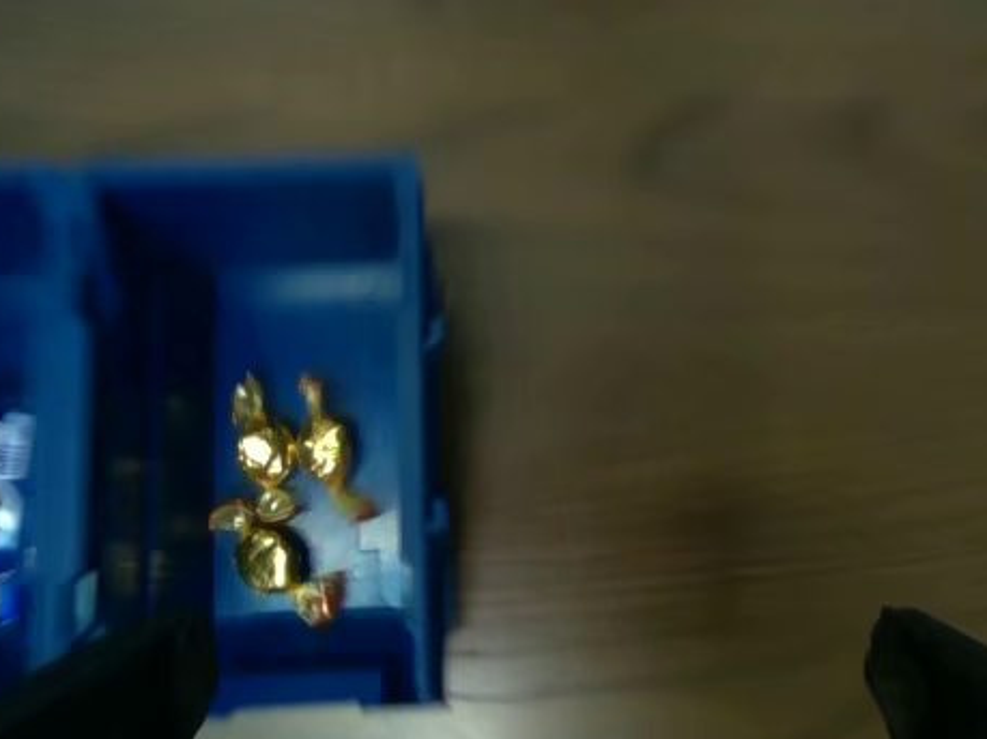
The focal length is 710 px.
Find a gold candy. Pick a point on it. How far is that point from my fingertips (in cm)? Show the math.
Where the fingertips would meet: pixel (551, 609), depth ≈ 9.9 cm
Gold candy: pixel (325, 443), depth ≈ 26.4 cm
Forward = object depth − fingertip depth = 26.4 − 9.9 = 16.5 cm
Right of the fingertips ≈ -8.4 cm
Down from the fingertips ≈ -1.2 cm
Straight-line distance = √(forward² + right² + down²) = √(16.5² + (-8.4)² + (-1.2)²) = 18.6 cm
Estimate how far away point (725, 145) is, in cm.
29.8
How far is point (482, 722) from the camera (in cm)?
26.1
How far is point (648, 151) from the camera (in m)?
0.295
